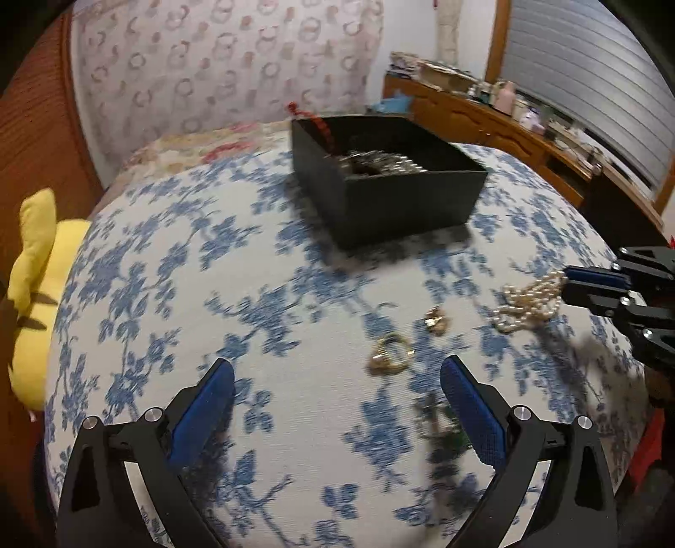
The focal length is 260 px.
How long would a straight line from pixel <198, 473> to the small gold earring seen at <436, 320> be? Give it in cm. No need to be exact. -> around 15 centimetres
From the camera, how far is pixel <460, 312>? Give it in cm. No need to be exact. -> around 15 centimetres
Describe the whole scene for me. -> A round table with a patterned cloth holds an open black box and a few pieces of jewellery, including a gold ring and a string of pearl-like beads. The jaws of a gripper reach in from the bottom, and another gripper on the right is holding the beads. Behind the table are a patterned curtain, a wooden cabinet covered in assorted items, and a window with closed blinds.
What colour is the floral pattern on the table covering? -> The floral pattern is blue.
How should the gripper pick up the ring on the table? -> Gently, with a light, precise pinch.
